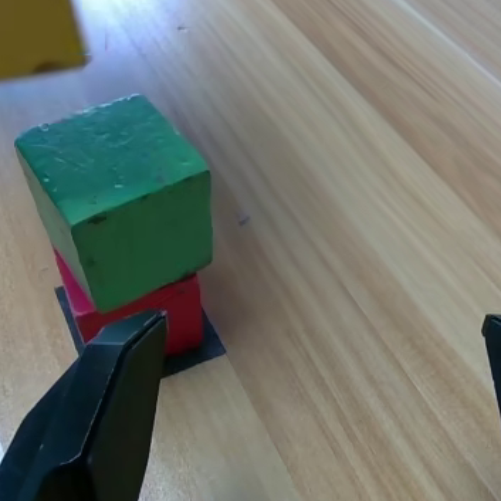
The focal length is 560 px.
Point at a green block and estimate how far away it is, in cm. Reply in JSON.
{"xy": [121, 188], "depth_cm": 14.4}
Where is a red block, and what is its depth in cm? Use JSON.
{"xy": [178, 298], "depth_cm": 18.2}
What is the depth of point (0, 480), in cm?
7.5
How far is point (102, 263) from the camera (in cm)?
15.1
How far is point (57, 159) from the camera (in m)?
0.15
